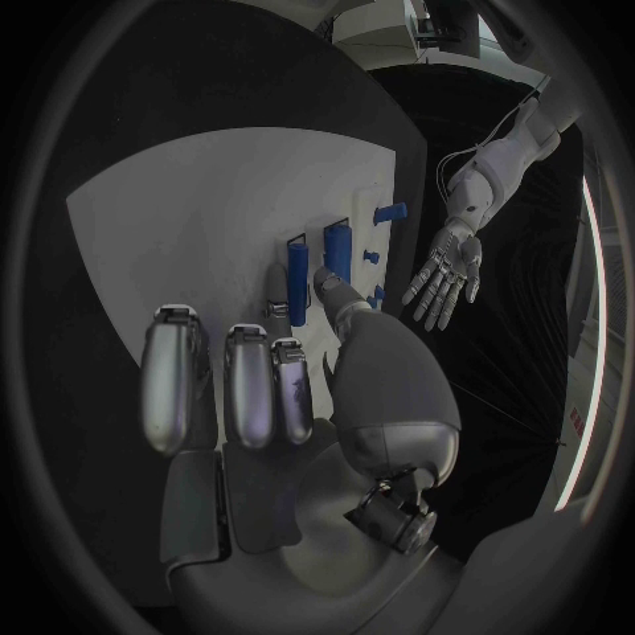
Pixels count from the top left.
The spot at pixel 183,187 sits 7.7 centimeters from the camera.
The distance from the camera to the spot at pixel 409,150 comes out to 33.9 centimeters.
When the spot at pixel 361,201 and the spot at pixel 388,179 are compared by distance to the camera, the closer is the spot at pixel 361,201.
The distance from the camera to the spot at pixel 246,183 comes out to 10.7 centimeters.
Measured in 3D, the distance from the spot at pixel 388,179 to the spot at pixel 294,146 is 23.0 centimeters.
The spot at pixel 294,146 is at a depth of 12.5 centimeters.
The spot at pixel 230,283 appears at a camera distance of 12.0 centimeters.
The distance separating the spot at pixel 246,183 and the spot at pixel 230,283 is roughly 5.9 centimeters.
